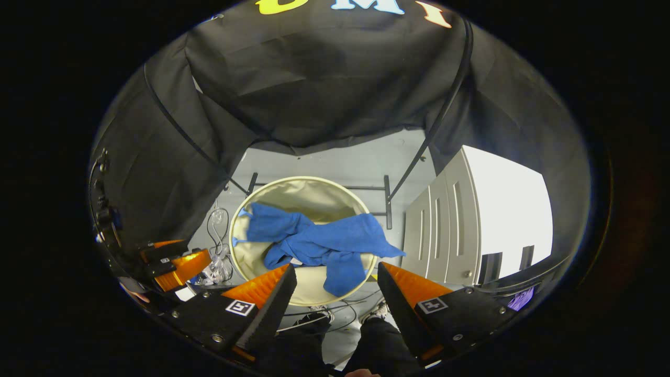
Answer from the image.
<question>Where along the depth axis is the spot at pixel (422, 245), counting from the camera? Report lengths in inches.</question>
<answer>I'd say 21.2 inches.</answer>
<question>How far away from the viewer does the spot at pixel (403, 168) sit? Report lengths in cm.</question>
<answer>I'd estimate 100.0 centimetres.</answer>
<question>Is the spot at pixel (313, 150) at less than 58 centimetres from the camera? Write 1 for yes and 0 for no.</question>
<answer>0</answer>
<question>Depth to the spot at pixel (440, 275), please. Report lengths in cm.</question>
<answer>34.6 centimetres.</answer>
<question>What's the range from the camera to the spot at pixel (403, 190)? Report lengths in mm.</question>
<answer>Around 941 millimetres.</answer>
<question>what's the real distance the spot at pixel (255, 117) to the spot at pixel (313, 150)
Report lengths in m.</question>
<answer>That's roughly 0.442 metres.</answer>
